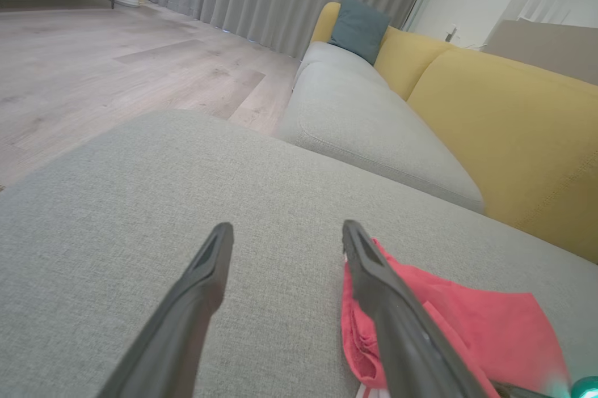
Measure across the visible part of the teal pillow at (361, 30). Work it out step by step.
True span ≈ 43.2 cm
Endpoints: (337, 18), (380, 40)
Span in pixels = √((380 − 337)² + (40 − 18)²) = 48 px
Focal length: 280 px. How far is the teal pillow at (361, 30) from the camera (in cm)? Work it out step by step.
Distance = focal length × true span / span in pixels = 280 × 43.2 / 48 = 252.0 cm
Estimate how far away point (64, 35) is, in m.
1.533
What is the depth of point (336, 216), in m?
0.332
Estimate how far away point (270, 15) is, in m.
3.222
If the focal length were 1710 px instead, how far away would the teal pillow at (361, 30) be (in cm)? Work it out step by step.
Distance = focal length × true span / span in pixels = 1710 × 43.2 / 48 = 1539.0 cm
